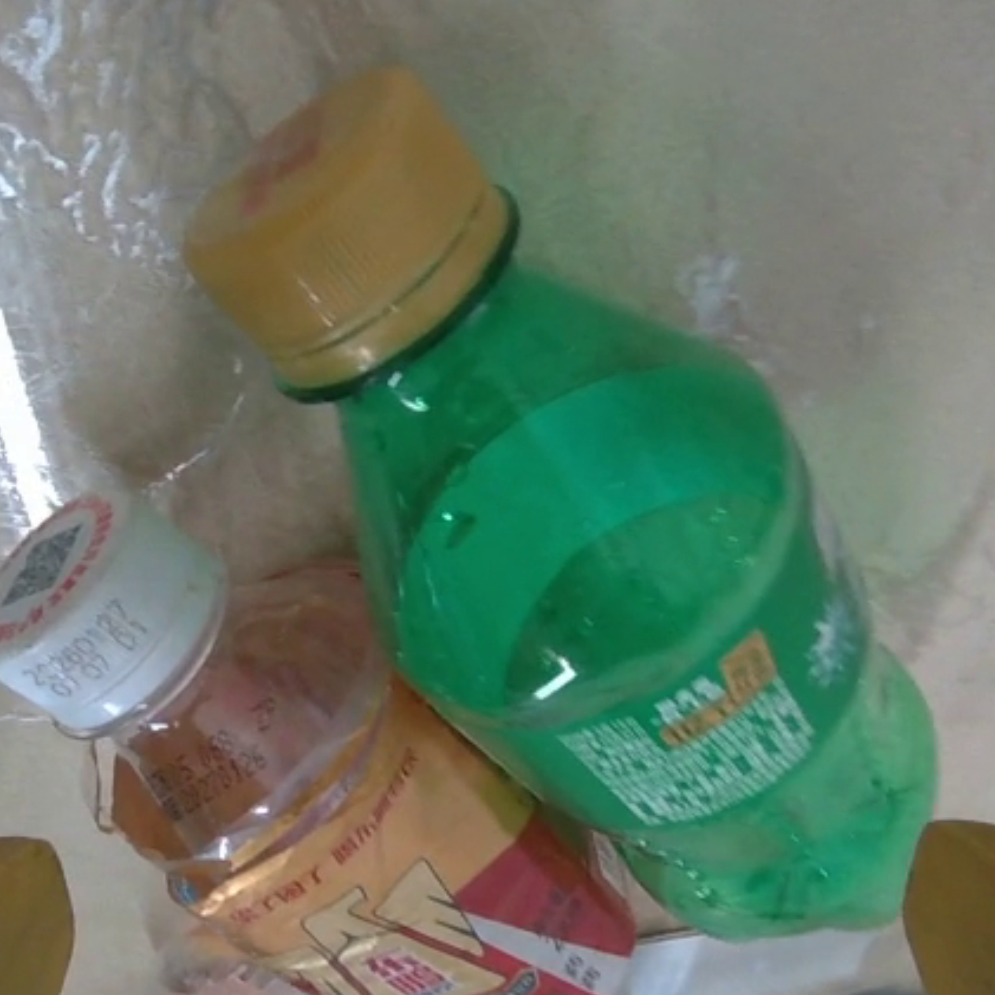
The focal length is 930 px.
- If you cropped rows off the top of the photo one at a time, which of the white cap seen at x=98, y=613 or the yellow cap seen at x=353, y=232 would disappear first? Return JSON.
- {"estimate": "the yellow cap"}
- If the white cap seen at x=98, y=613 and the red-labelled bottle seen at x=372, y=859 are sorted by x with reverse=False, which ends up last, the red-labelled bottle seen at x=372, y=859 or the white cap seen at x=98, y=613? Return JSON.
- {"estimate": "the red-labelled bottle"}
- To pan the camera from the white cap seen at x=98, y=613 toward the red-labelled bottle seen at x=372, y=859, which way should it not turn, left or right? Return JSON.
- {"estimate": "left"}
- With y measured upward from the image's bottom edge, is the y of the white cap seen at x=98, y=613 greater than the y of the red-labelled bottle seen at x=372, y=859? Return JSON.
- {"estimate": "yes"}
